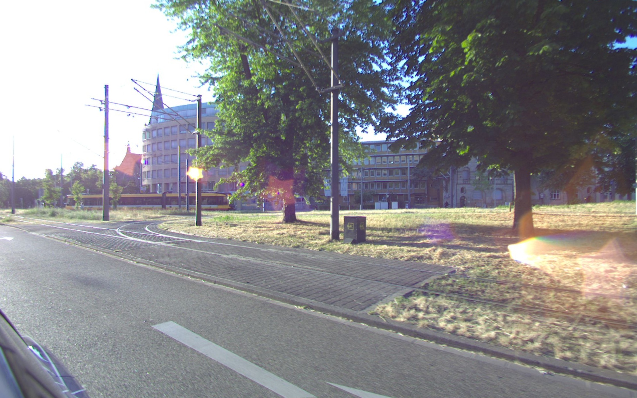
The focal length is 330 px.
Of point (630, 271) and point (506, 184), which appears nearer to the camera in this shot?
point (630, 271)

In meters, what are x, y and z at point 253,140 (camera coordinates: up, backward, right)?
(2.55, -15.19, -2.74)

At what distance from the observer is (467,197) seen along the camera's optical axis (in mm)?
73368

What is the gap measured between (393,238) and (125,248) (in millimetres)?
9056

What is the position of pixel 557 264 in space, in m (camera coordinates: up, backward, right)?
(-1.37, -7.01, 5.16)

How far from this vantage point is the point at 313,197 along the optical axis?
15768 mm

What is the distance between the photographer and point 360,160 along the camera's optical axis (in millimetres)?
20556

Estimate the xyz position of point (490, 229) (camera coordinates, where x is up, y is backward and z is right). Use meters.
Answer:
(-1.15, -12.57, 6.70)

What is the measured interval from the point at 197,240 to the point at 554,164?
12.8m

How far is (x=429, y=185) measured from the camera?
79434 millimetres

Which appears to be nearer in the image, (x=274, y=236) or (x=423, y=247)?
(x=423, y=247)

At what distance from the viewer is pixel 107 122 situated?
28.1 metres

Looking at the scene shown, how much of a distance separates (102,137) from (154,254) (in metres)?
23.1

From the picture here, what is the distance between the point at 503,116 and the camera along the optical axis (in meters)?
10.3

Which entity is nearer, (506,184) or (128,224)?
(128,224)

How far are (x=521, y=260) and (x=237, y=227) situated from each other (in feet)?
38.3

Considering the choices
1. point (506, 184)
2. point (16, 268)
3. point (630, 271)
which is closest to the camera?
point (630, 271)

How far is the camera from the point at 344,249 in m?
9.95

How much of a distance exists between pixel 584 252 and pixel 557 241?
1581mm

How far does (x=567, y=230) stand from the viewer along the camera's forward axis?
451 inches

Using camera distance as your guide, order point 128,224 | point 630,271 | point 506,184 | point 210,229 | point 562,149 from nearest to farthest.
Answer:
point 630,271 → point 562,149 → point 210,229 → point 128,224 → point 506,184

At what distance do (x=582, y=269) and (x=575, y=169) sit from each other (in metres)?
3.66

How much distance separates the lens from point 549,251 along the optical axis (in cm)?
824
